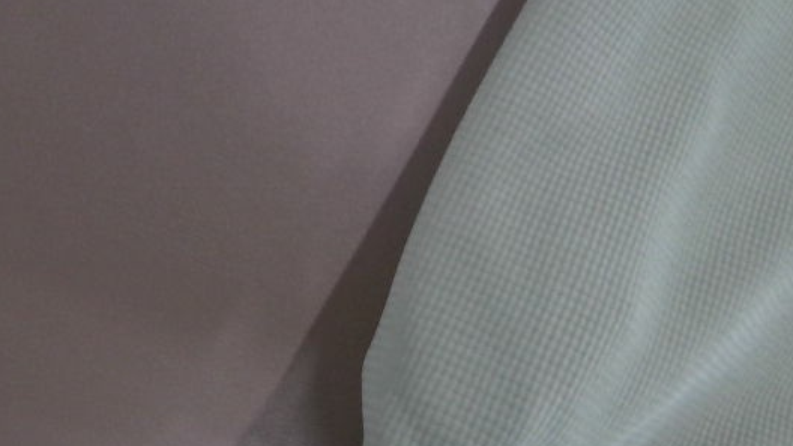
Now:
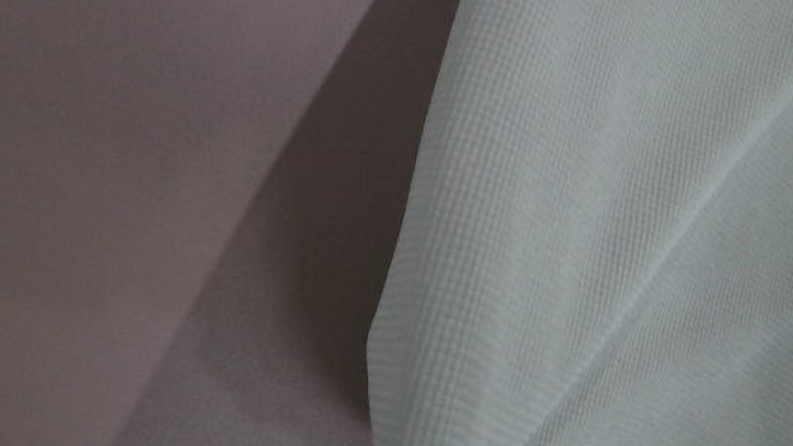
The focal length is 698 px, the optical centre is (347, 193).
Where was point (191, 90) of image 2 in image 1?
[252, 157]
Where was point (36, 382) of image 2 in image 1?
out of view
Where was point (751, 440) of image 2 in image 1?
out of view
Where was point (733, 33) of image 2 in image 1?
out of view
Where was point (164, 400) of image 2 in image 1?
out of view
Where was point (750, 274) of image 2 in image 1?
out of view
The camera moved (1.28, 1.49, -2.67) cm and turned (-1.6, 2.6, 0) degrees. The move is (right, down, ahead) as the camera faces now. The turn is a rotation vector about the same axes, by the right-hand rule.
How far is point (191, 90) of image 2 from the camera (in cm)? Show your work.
Match in image 1: (252, 157)
Lens distortion: small
Without the rotation = (252, 157) rotated by (1.6, -2.6, 0) degrees = (219, 137)
Parallax in y = 137 - 90 = 47 px
Pixels from centre = 137 - 193 = -56 px
Depth = (focal length * move down - pixels from centre * move ahead) / parallax = (698 * 1.49 - (-56) * (-2.67)) / 47 = (1040.02 - 149.52) / 47 = 890.5 / 47 = 18.9 cm
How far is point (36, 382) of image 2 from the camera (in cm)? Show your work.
Match in image 1: out of view, so can't triangulate
Depth ~ 19.0 cm
